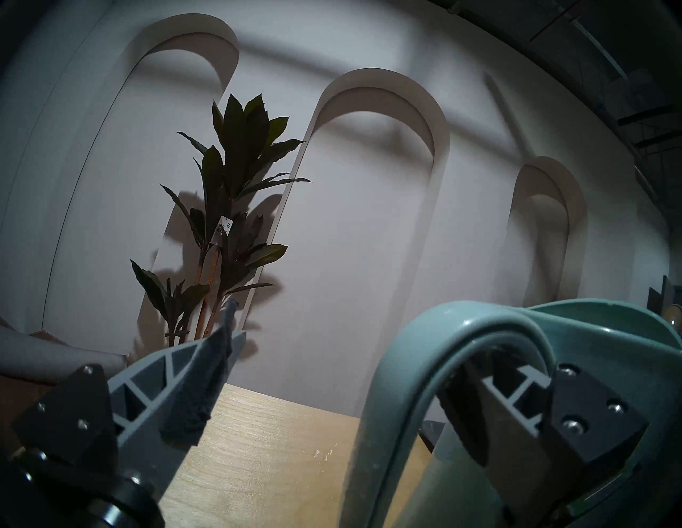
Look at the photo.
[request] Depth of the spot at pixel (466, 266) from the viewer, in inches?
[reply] It's about 56.5 inches away.
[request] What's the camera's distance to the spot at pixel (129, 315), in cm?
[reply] Somewhere near 133.7 centimetres.
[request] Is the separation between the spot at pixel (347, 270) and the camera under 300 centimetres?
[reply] Yes.
